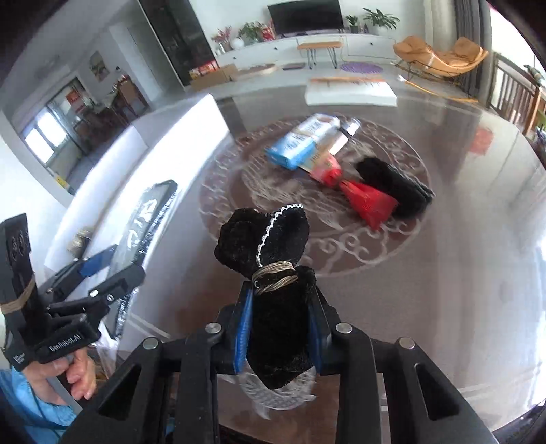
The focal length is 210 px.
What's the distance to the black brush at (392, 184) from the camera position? 21.5 cm
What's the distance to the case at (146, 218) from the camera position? 17.3 cm
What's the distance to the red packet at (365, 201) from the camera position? 22.5 cm
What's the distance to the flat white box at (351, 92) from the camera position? 37.1 cm
